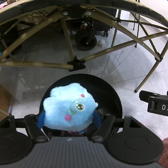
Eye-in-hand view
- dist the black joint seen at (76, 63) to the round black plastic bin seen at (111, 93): 0.13 m
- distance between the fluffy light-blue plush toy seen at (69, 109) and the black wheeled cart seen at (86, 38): 0.68 m
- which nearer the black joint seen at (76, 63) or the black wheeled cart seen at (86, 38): the black joint
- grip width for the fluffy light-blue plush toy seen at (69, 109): 0.08 m
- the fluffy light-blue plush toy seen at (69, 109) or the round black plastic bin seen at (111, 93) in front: the fluffy light-blue plush toy
